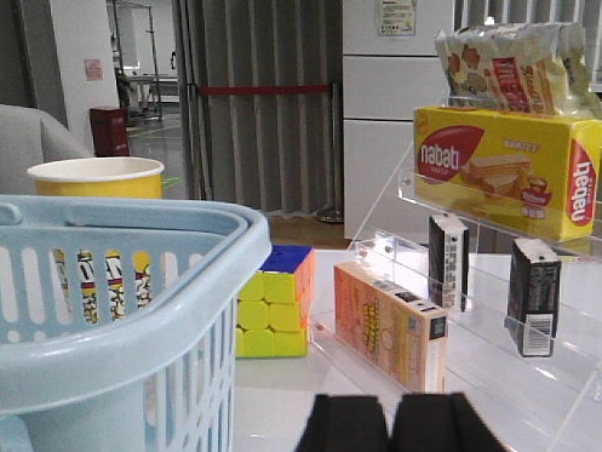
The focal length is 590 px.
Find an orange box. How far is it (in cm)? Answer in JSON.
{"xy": [389, 325], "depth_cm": 51.6}
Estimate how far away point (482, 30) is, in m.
0.531
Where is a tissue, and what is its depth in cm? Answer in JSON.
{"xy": [534, 295], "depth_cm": 41.2}
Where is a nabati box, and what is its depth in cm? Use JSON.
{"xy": [510, 170], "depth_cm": 48.5}
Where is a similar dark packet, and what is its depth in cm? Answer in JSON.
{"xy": [446, 259], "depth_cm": 48.9}
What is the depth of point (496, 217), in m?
0.512
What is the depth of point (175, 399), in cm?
28.1
